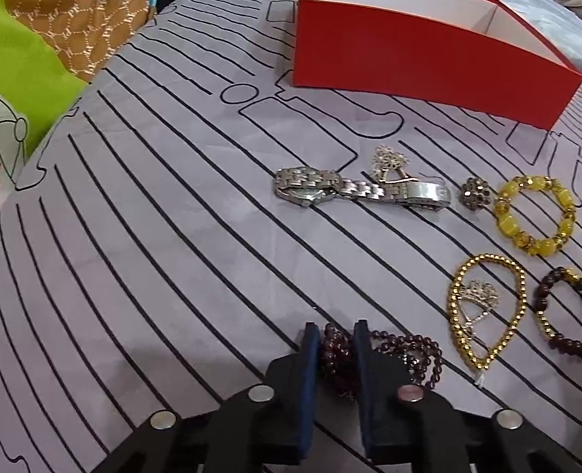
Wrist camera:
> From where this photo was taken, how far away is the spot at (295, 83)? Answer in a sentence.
The range from the camera to the spot at (295, 83) is 21cm.
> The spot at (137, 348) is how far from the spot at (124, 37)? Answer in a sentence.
distance from the spot at (124, 37) to the spot at (137, 348) is roughly 37cm
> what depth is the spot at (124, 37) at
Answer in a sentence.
Seen from the camera, the spot at (124, 37) lies at a depth of 31cm.
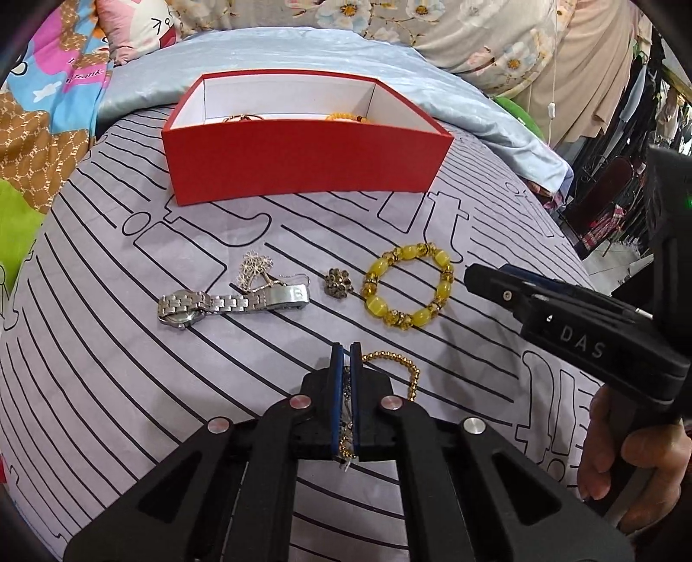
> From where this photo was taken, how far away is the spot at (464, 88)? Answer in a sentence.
The range from the camera to the spot at (464, 88) is 73cm.
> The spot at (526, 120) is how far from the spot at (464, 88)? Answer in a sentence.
distance from the spot at (464, 88) to the spot at (526, 120) is roughly 32cm
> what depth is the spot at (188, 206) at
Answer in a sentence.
Seen from the camera, the spot at (188, 206) lies at a depth of 17cm.
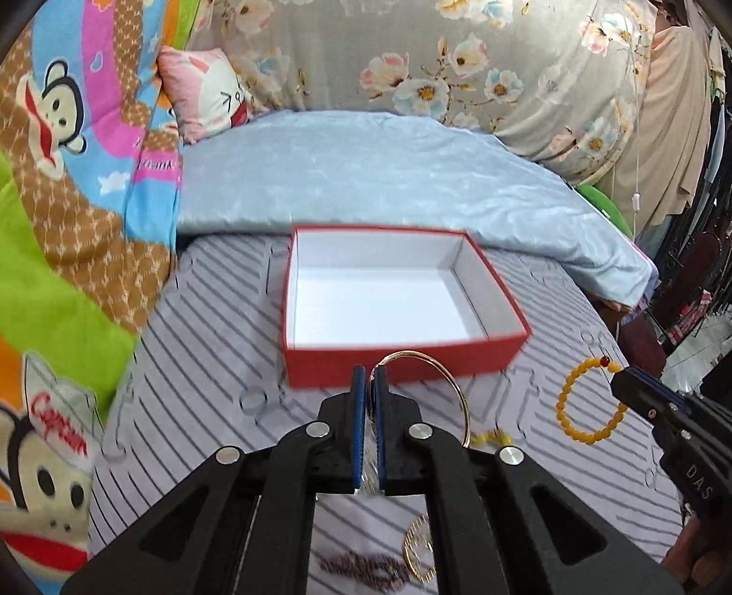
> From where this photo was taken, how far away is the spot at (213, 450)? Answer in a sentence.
The range from the camera to the spot at (213, 450) is 20cm.
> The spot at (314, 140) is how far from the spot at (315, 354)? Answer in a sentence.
distance from the spot at (315, 354) to the spot at (314, 140) is roughly 69cm
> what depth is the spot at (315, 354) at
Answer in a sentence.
Seen from the camera, the spot at (315, 354) lies at a depth of 22cm.
